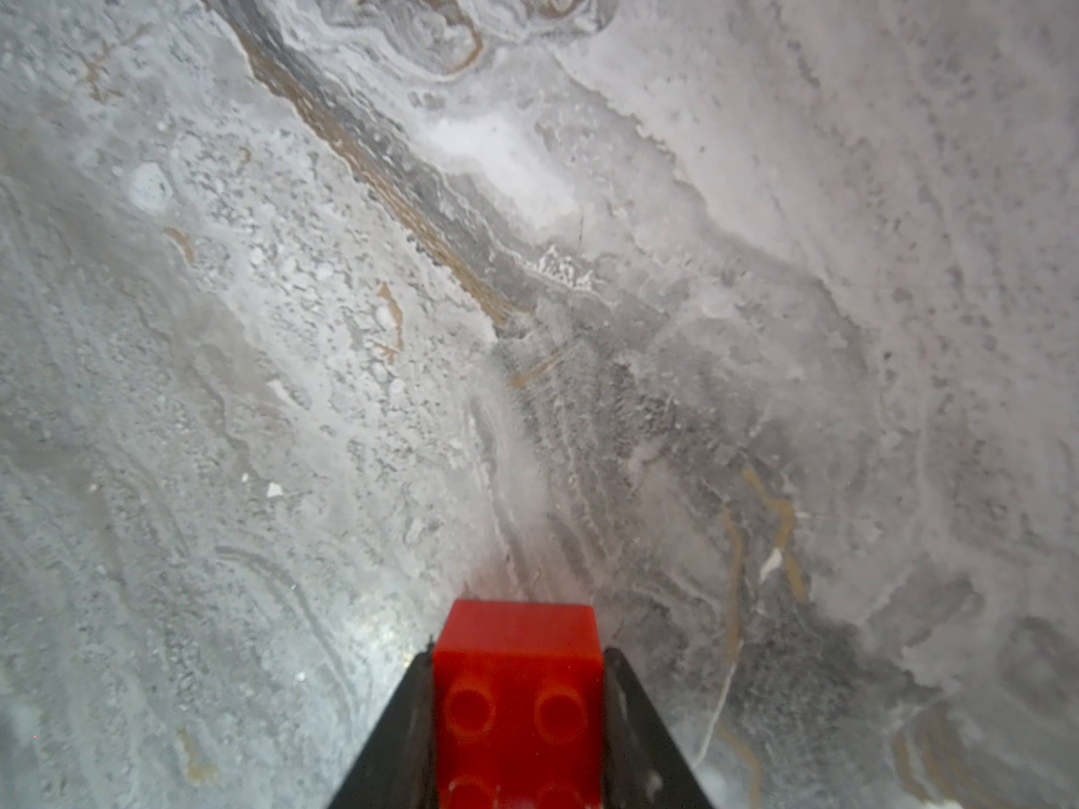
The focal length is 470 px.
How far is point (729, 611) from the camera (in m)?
0.100
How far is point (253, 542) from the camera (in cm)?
10.9
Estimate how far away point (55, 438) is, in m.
0.112
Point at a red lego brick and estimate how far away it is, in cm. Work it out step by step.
Location: (517, 658)
Opposite edges: (436, 716), (601, 716)
Size in the image = 601 − 436 = 165 px
Physical size ≈ 2.8 cm
Distance from the camera = focal length × physical size ÷ size in the image = 470 × 2.8 ÷ 165 = 8.0 cm
